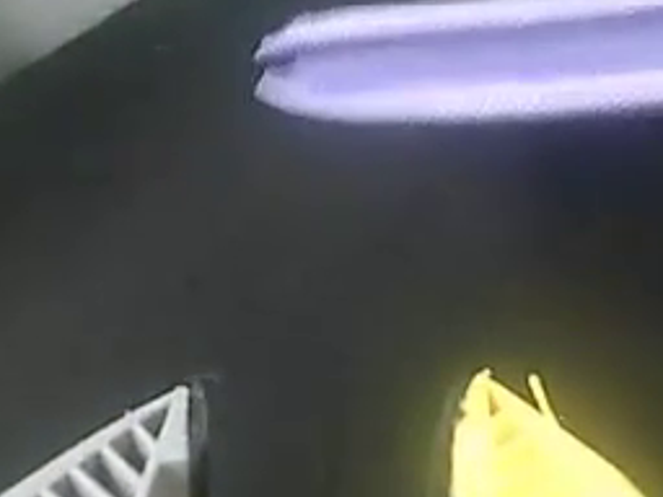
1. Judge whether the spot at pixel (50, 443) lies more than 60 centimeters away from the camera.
No
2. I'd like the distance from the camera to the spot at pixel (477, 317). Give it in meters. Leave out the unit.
0.284
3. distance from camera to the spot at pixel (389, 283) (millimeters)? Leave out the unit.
312
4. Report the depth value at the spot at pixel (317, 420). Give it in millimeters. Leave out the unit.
292
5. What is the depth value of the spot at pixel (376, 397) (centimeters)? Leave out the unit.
28.6
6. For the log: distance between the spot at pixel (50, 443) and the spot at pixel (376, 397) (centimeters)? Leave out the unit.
9.9
